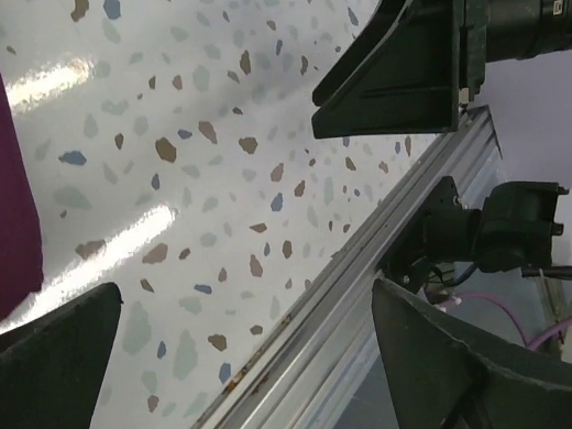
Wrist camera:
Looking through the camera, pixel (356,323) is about eighteen inches away.
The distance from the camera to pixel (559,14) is ten inches.
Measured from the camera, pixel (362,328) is eighteen inches away.
